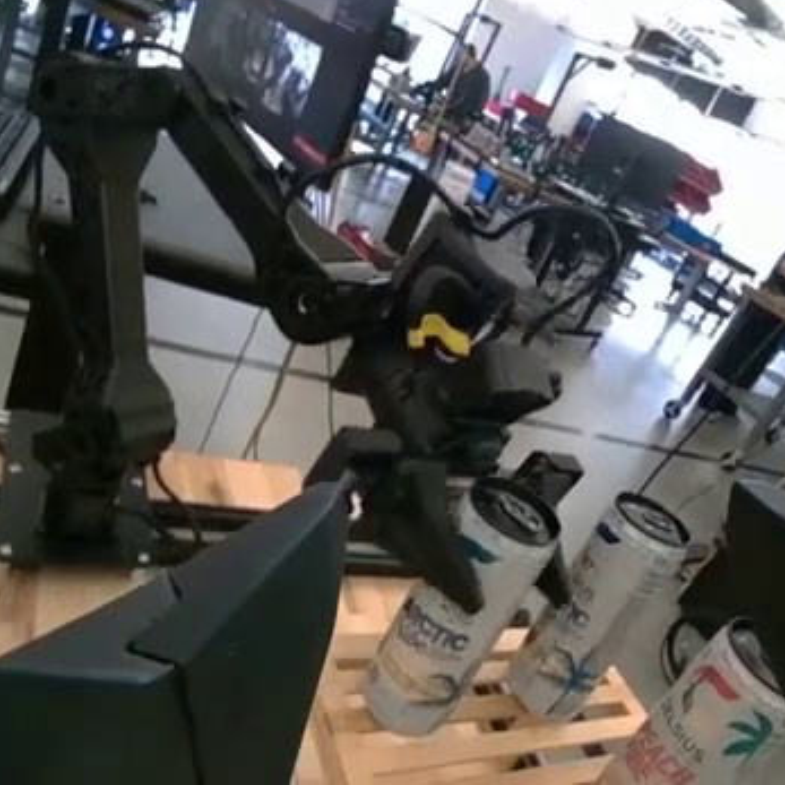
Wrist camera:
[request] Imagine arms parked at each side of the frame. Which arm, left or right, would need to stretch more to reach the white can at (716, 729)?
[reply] left
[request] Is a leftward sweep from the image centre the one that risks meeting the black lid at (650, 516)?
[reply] no
